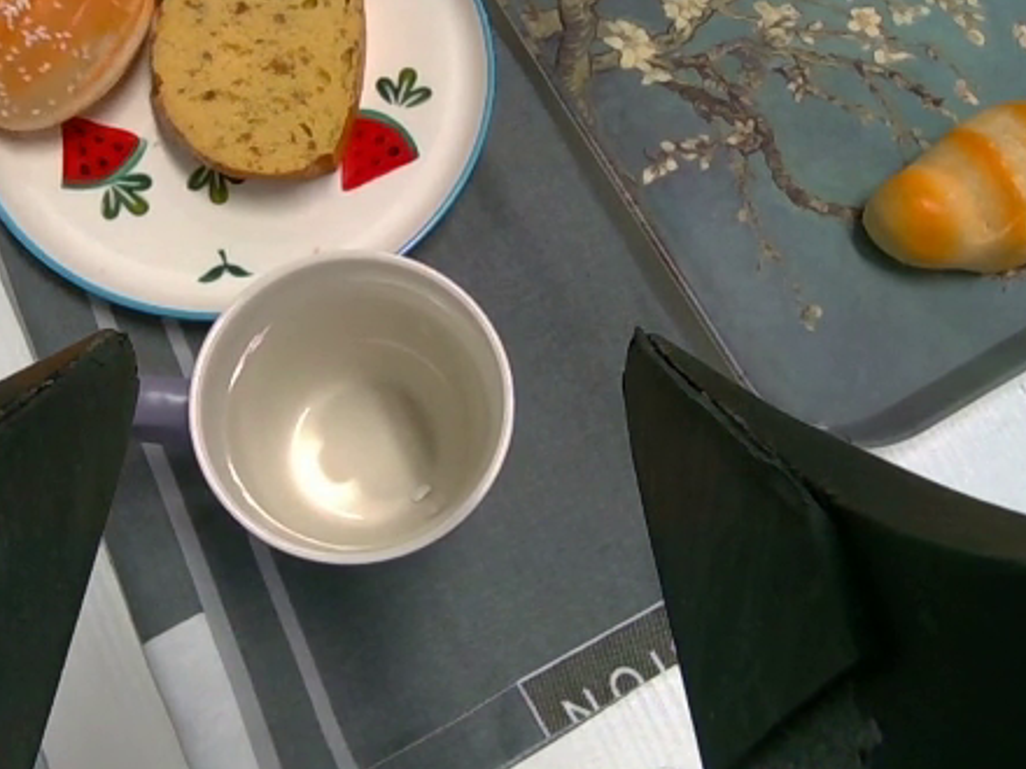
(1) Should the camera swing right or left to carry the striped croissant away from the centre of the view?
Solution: Left.
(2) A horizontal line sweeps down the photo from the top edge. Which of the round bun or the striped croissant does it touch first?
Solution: The round bun.
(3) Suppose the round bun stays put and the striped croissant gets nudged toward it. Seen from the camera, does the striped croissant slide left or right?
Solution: Left.
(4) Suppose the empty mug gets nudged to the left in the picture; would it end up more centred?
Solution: No.
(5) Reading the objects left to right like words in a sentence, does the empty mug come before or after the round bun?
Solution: After.
